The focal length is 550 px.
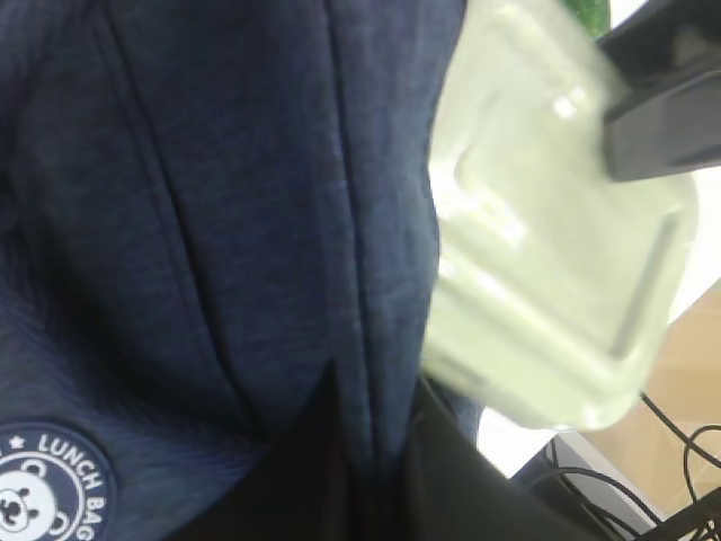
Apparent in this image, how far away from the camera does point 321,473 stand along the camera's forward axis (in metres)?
0.075

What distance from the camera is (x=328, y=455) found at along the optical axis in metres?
0.080

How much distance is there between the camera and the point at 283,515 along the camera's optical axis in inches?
2.57

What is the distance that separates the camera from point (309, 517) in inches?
2.55

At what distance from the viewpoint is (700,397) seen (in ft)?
4.745

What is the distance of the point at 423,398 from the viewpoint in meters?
0.098

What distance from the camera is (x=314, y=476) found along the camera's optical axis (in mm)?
75

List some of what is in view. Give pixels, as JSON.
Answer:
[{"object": "fabric", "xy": [227, 203]}]

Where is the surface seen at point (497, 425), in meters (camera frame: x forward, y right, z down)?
(0.341, 0.084, 0.106)

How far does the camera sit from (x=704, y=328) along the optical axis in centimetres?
144.8
